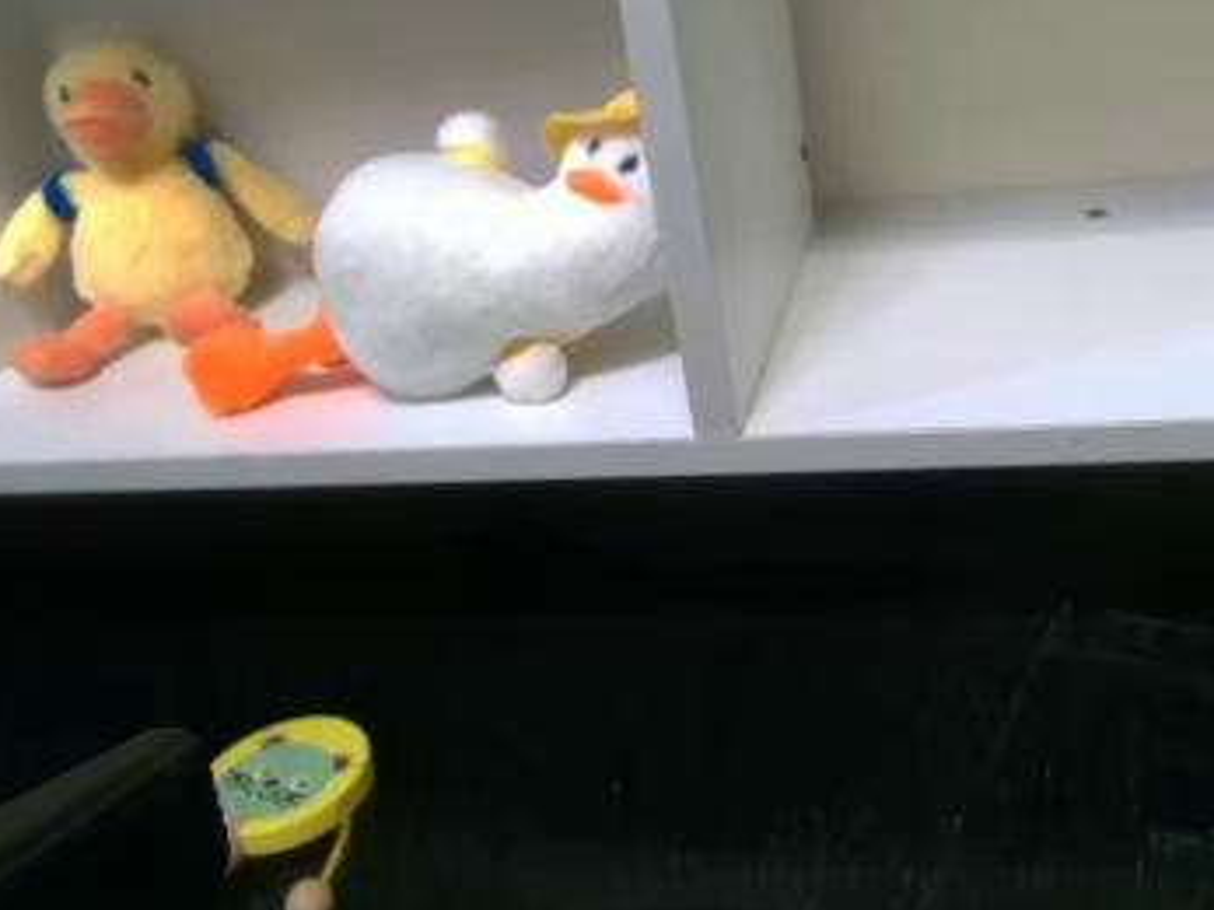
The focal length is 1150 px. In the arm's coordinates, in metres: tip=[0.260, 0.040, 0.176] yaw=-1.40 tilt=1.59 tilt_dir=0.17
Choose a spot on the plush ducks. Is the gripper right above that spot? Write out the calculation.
Plush ducks: pixel (474, 260)
Where the gripper would land: below the image
Offset right in the image ≈ -0.099 m
Offset up in the image ≈ 0.255 m
Image right, in the arm's axes = (cos(yaw), sin(yaw)) = (cos(-1.40), sin(-1.40)) = (0.170, -0.985)
Image up, in the arm's axes = (-sin(yaw), cos(yaw)) = (0.985, 0.170)
Move = offset right * image right + offset up * image up = -0.099 * (0.170, -0.985) + 0.255 * (0.985, 0.170) = (0.234, 0.141) m
New position = tip + move = (0.260, 0.040) + (0.234, 0.141) = (0.494, 0.181) m
Distance to move = sqrt(0.234^2 + 0.141^2) = 0.273 m
Lined up (within 0.02 m)? 0.273 >= 0.02, so no
